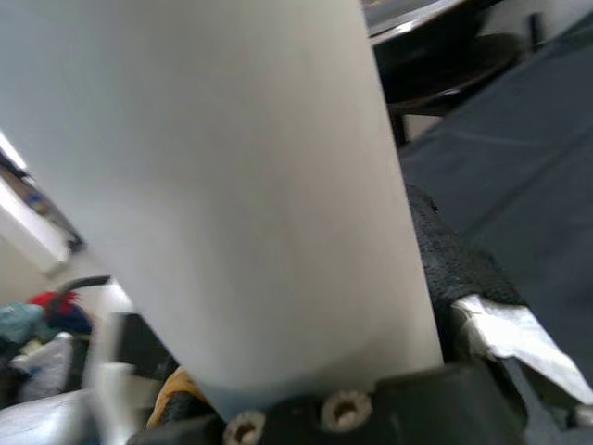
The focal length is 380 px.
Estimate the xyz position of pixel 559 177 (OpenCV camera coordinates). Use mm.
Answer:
(208, -32, 296)

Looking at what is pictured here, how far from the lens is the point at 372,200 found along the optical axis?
5.9 cm

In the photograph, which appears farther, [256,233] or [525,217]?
[525,217]

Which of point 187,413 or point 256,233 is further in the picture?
point 187,413

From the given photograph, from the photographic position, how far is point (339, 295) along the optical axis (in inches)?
2.37

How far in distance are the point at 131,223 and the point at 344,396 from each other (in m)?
0.04

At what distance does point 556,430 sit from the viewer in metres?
0.06

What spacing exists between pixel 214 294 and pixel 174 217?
0.045 feet

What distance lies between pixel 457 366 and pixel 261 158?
0.152ft

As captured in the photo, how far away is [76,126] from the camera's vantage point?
0.05 metres

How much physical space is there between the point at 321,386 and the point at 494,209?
0.822ft

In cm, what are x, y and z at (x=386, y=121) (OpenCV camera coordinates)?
(1.5, -1.6, 6.1)

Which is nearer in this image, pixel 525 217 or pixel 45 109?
pixel 45 109

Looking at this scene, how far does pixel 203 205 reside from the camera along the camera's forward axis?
0.163 ft

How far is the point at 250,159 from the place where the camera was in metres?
0.05

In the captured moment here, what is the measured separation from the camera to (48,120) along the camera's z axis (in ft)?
0.15

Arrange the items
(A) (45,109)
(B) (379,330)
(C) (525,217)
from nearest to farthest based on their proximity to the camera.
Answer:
(A) (45,109), (B) (379,330), (C) (525,217)

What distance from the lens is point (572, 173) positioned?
297 mm

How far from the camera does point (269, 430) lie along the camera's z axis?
0.06 meters

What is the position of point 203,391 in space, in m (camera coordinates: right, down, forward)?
(-0.018, 0.034, 0.072)

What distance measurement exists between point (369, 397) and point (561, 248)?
0.744 ft

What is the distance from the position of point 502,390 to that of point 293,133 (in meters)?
0.06

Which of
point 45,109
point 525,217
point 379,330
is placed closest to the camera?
point 45,109
